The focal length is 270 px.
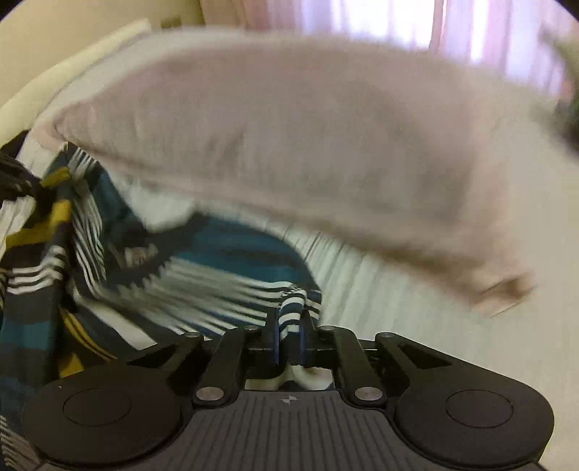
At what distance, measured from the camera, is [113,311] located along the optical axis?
198 mm

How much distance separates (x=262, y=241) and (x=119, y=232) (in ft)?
0.52

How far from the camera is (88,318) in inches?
7.69

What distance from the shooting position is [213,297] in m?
0.20

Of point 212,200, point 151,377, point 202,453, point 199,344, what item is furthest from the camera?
point 212,200

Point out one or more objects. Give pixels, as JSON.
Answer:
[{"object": "bed", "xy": [415, 290]}, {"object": "pale pink pillow", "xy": [289, 144]}]

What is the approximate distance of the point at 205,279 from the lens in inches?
8.05

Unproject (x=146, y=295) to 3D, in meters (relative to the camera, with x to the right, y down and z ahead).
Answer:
(-0.119, 0.038, 0.203)

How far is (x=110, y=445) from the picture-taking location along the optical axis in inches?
1.26

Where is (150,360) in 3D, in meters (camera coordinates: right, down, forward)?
(-0.042, 0.034, 0.070)

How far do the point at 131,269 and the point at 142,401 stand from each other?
20.4 cm

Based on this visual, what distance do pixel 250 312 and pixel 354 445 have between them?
15.2cm

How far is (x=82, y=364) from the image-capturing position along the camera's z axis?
0.565 feet

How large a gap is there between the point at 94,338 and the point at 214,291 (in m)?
0.13

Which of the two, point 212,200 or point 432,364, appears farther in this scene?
point 212,200

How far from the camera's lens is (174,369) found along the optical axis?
0.207 ft

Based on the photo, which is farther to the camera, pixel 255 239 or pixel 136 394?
pixel 255 239

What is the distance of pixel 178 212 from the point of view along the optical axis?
24.4 cm
